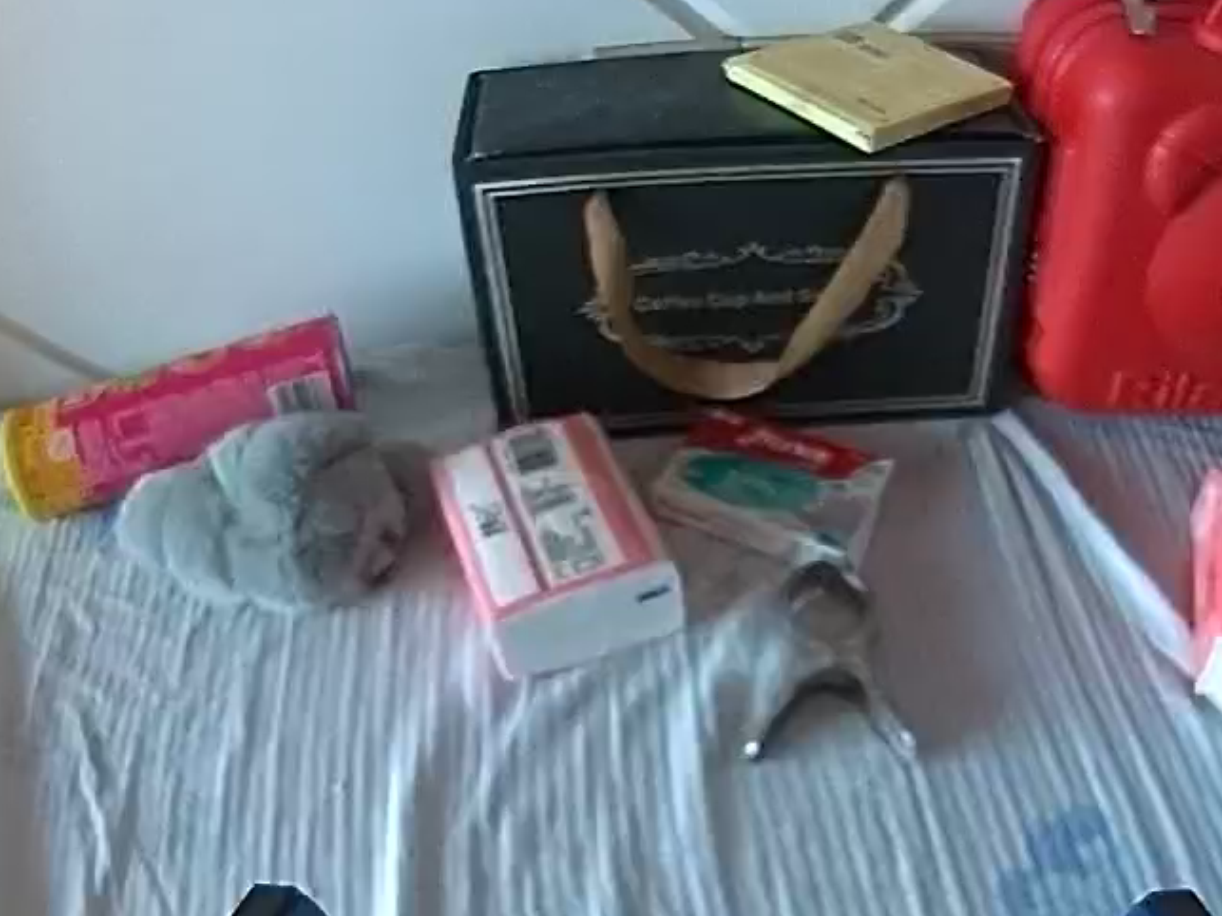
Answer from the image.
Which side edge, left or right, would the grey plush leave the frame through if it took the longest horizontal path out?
right
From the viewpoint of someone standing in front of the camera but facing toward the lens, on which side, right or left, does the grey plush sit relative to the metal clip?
right
